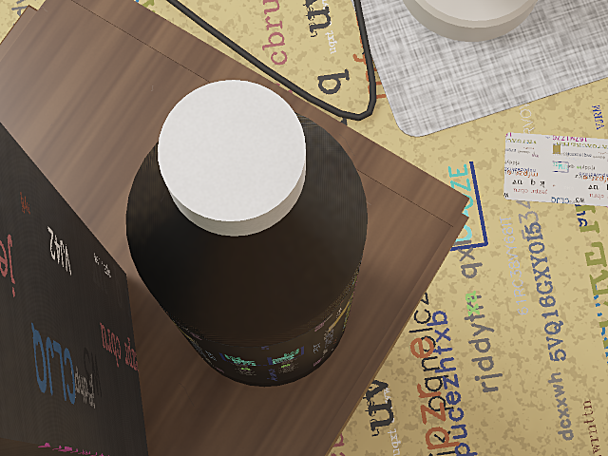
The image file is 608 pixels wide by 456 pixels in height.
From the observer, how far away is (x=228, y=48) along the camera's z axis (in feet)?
2.878

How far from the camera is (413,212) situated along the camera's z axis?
0.413m

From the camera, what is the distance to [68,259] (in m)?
0.296

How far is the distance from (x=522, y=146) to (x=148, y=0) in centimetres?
31.9

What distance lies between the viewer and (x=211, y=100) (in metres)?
0.227

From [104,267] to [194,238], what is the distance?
117mm

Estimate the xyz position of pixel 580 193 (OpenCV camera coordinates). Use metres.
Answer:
(0.212, -0.027, 0.848)

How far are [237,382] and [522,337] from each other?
46.5 centimetres

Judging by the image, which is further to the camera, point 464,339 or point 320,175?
point 464,339

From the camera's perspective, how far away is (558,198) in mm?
847

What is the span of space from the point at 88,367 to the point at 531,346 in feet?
1.869

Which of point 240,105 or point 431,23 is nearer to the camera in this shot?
point 240,105

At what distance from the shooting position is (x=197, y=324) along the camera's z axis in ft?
0.890

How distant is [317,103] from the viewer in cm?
85.8

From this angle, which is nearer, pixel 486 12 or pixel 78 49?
pixel 78 49

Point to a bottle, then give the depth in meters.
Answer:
(249,233), 0.232 meters

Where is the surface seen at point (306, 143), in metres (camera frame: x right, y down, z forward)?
(0.001, -0.020, 0.258)

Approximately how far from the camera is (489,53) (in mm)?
873
